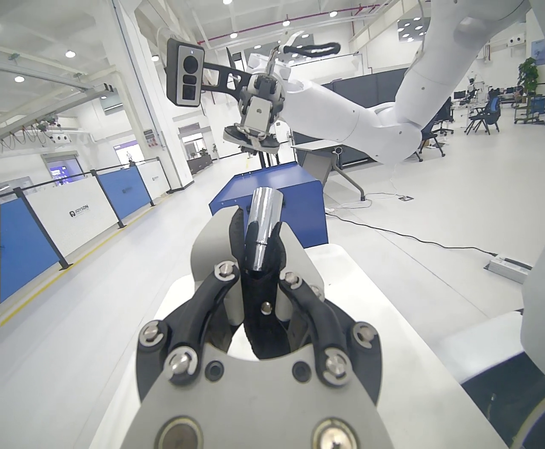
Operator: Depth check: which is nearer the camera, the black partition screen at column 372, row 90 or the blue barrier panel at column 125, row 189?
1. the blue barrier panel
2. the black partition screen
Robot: 2
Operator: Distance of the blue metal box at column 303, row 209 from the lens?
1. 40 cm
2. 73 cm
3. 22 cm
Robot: 2
